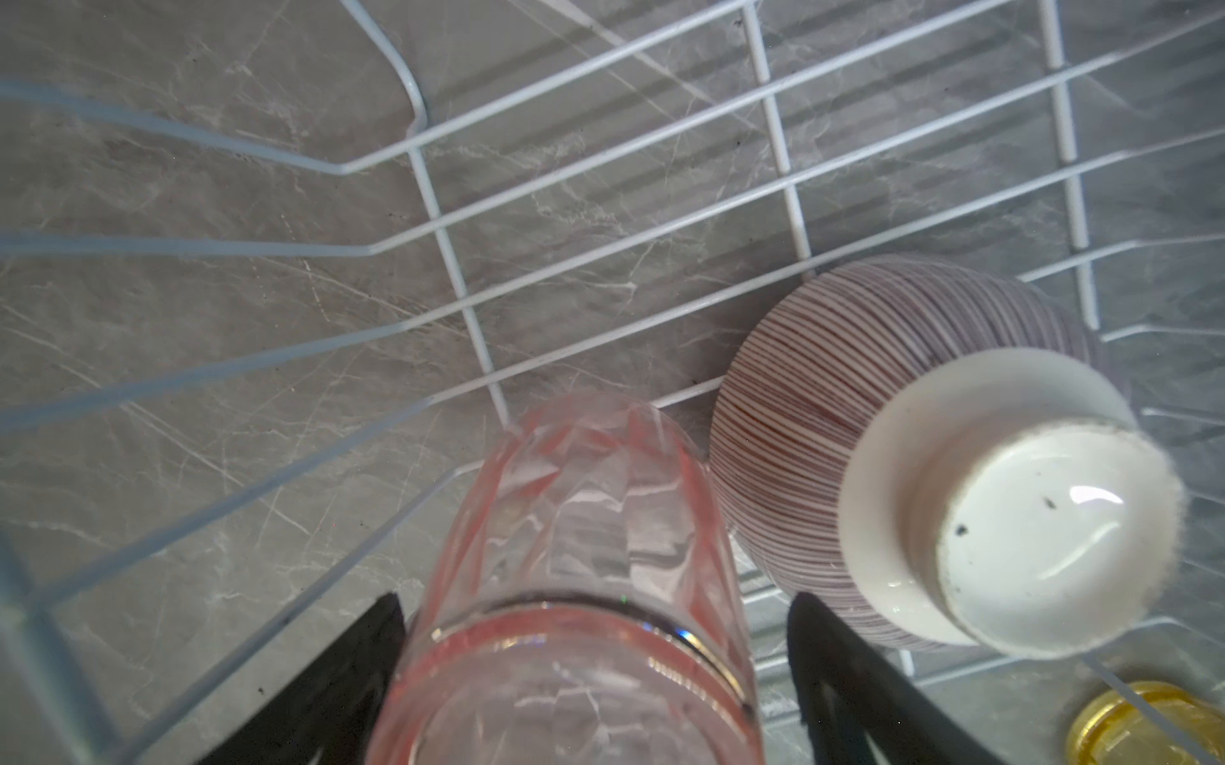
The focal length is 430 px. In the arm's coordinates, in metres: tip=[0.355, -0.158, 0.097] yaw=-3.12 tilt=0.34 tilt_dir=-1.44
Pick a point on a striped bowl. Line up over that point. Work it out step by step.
Striped bowl: at (887, 317)
Going straight down, the gripper lands at: (601, 480)
Gap right in the picture ≈ 0.073 m
Gap up in the picture ≈ 0.062 m
Picture right, in the arm's axes = (cos(yaw), sin(yaw)) = (cos(-3.12), sin(-3.12)) = (-1.000, -0.022)
Picture up, in the arm's axes = (-sin(yaw), cos(yaw)) = (0.022, -1.000)
Move = gap right · picture right + gap up · picture up = 0.073 · (-1.000, -0.022) + 0.062 · (0.022, -1.000) = (-0.072, -0.064) m
Goal = tip + move = (0.355, -0.158) + (-0.072, -0.064) = (0.283, -0.222) m
Distance to move = √((-0.072)² + (-0.064)²) = 0.096 m
Lined up before the move (within 0.02 m)? 0.096 ≥ 0.02, so no
